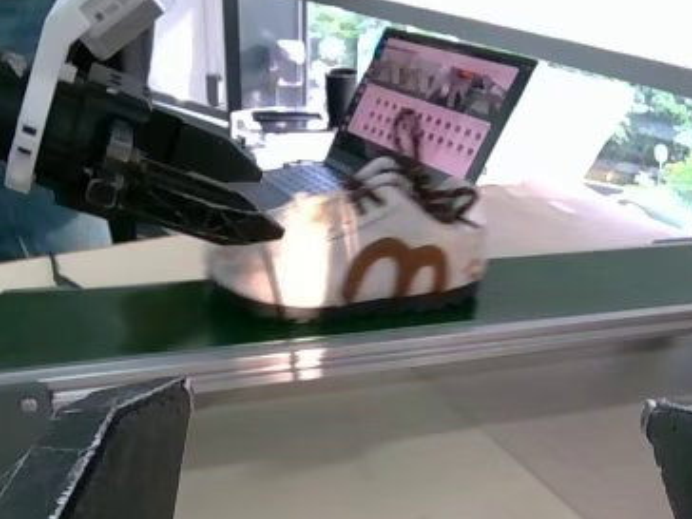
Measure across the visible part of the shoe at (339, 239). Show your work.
Actual size ≈ 14.2 cm
Opposite edges: (211, 250), (484, 227)
Apparent size = √((484 - 211)² + (250 - 227)²) = 274 px
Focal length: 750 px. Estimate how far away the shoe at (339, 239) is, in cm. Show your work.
Depth = focal length × actual size / apparent size = 750 × 14.2 / 274 = 38.9 cm
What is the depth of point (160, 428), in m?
0.09
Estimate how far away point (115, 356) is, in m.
0.33
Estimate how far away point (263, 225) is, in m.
0.36
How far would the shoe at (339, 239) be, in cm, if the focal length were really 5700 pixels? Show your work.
Depth = focal length × actual size / apparent size = 5700 × 14.2 / 274 = 295.4 cm
